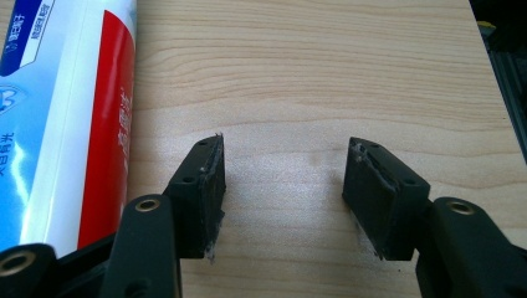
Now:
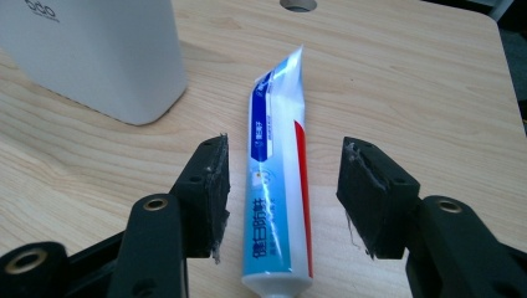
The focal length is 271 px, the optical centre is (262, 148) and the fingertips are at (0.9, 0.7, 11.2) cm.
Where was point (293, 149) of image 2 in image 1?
[91, 53]
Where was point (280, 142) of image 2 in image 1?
[58, 41]
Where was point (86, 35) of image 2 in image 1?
out of view
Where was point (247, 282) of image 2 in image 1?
out of view
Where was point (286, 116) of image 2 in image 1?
[86, 4]
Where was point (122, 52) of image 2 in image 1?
out of view
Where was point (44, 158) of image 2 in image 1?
out of view
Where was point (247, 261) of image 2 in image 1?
out of view
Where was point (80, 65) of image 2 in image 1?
out of view
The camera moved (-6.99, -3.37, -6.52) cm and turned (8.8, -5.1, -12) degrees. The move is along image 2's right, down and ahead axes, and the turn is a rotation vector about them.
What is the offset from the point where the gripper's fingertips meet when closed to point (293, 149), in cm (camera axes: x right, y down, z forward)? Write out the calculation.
Same point in image 1: (91, 53)
Lens distortion: small
With the camera's turn undone = (91, 53) rotated by (-8.8, 5.1, 12) degrees = (147, 73)
Disparity in x = 147 − 293 = -146 px
Pixels from centre = 147 − 262 = -115 px
Depth = (focal length × move right − pixels from centre × move ahead) / disparity = (271 × (-6.99) − (-115) × (-6.52)) / (-146) = (-1894.29 − 749.8) / (-146) = -2644.09 / (-146) = 18.1 cm
Right of the camera = (x − centre x) × depth / focal length = (293 − 262) × 18.1 / 271 = 2.1 cm
Down from the camera = (y − centre y) × depth / focal length = (149 − 148) × 18.1 / 271 = 0.1 cm
Offset = (right, down, depth) − fingertips = (2.1, 0.1, 18.1) − (0.9, 0.7, 11.2) = (1.2, -0.6, 6.9) cm
Would the fingertips close on that exact spot? no
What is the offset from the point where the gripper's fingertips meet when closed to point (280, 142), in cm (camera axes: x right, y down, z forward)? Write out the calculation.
Same point in image 1: (58, 41)
Lens distortion: small
With the camera's turn undone = (58, 41) rotated by (-8.8, 5.1, 12) degrees = (122, 58)
Disparity in x = 122 − 280 = -158 px
Pixels from centre = 122 − 262 = -140 px
Depth = (focal length × move right − pixels from centre × move ahead) / disparity = (271 × (-6.99) − (-140) × (-6.52)) / (-158) = (-1894.29 − 912.8) / (-158) = -2807.09 / (-158) = 17.8 cm
Right of the camera = (x − centre x) × depth / focal length = (280 − 262) × 17.8 / 271 = 1.2 cm
Down from the camera = (y − centre y) × depth / focal length = (142 − 148) × 17.8 / 271 = -0.4 cm
Offset = (right, down, depth) − fingertips = (1.2, -0.4, 17.8) − (0.9, 0.7, 11.2) = (0.3, -1.1, 6.6) cm
Would the fingertips close on that exact spot? no
